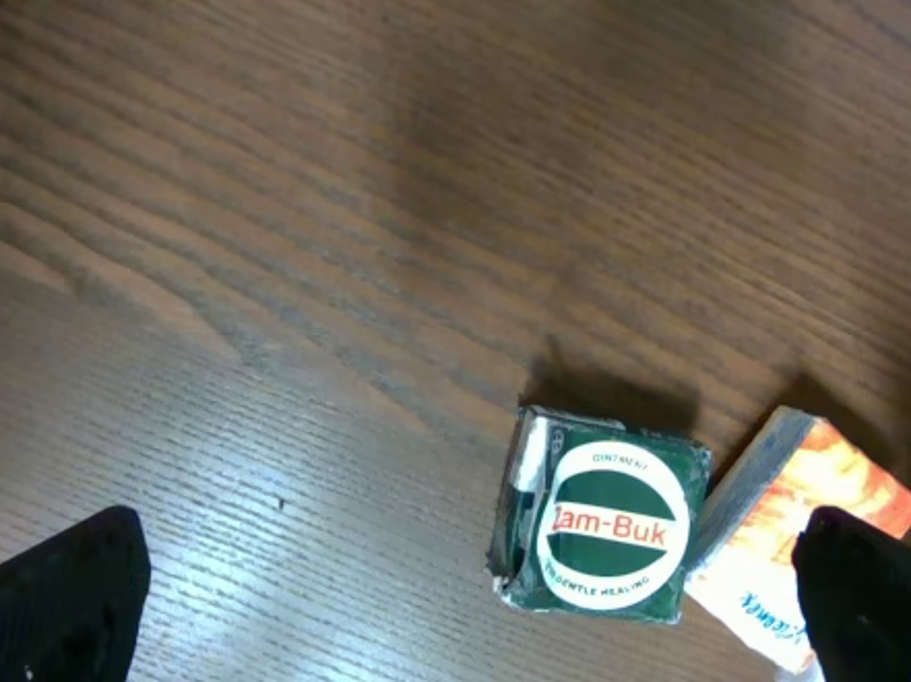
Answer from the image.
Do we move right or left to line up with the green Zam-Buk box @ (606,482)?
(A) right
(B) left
(A)
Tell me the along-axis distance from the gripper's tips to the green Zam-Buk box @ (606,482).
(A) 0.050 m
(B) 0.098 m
(B)
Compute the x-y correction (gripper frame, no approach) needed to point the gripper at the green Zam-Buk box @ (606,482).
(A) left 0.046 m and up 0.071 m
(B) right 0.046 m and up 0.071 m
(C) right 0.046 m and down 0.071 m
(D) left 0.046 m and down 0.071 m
(C)
